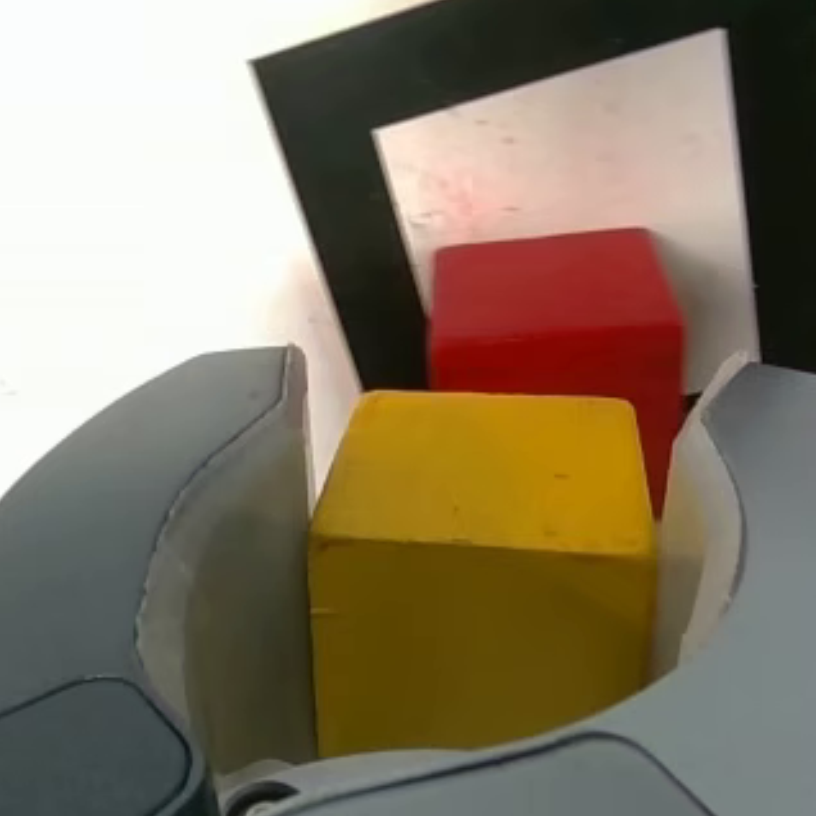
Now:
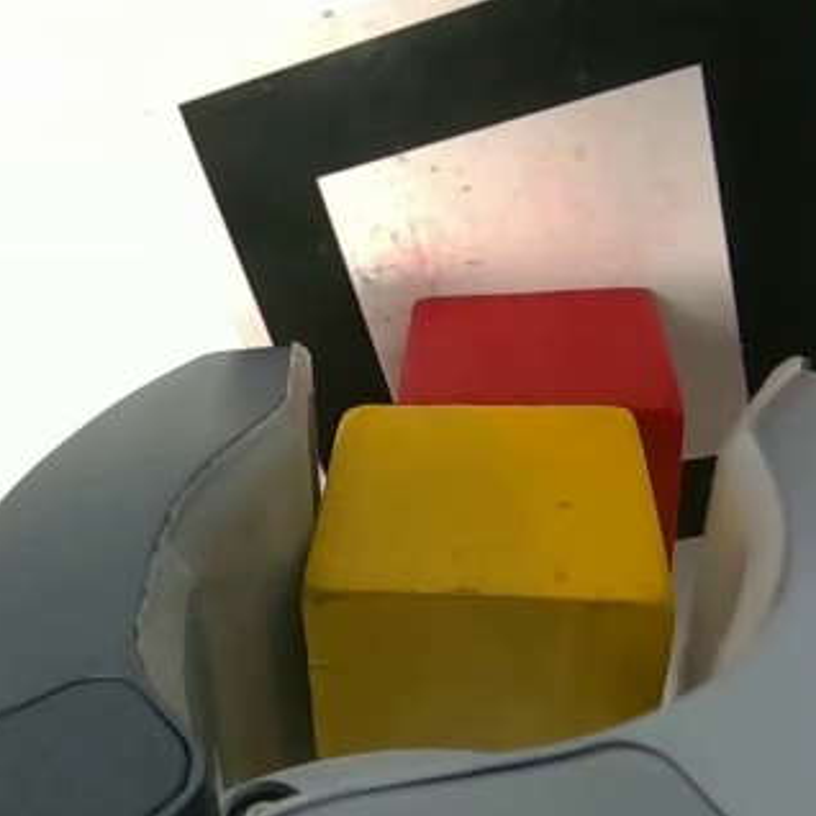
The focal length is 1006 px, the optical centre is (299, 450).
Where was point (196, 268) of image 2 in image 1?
[256, 214]
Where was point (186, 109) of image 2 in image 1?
[255, 64]
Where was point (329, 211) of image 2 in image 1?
[382, 161]
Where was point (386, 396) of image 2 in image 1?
[427, 335]
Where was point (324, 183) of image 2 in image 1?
[379, 135]
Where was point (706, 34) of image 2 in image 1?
[729, 1]
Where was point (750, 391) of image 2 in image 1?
[758, 328]
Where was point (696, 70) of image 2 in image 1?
[719, 33]
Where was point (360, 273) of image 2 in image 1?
[409, 218]
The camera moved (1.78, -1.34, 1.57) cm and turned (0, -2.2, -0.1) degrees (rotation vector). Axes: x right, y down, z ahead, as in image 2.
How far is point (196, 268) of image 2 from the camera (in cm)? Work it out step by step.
In image 1: (256, 214)
Lens distortion: small
Without the rotation = (256, 214) rotated by (0, 2.2, 0.1) degrees = (295, 214)
Parallax in x = 295 − 196 = 99 px
Pixels from centre = 295 − 299 = -4 px
Depth = (focal length × move right − pixels from centre × move ahead) / parallax = (1006 × 1.78 − (-4) × 1.57) / 99 = (1790.68 − (-6.28)) / 99 = 1796.96 / 99 = 18.2 cm
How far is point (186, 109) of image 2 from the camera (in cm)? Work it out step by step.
In image 1: (255, 64)
Lens distortion: small
Without the rotation = (255, 64) rotated by (0, 2.2, 0.1) degrees = (294, 64)
Parallax in x = 294 − 186 = 108 px
Pixels from centre = 294 − 299 = -5 px
Depth = (focal length × move right − pixels from centre × move ahead) / parallax = (1006 × 1.78 − (-5) × 1.57) / 108 = (1790.68 − (-7.85)) / 108 = 1798.53 / 108 = 16.7 cm
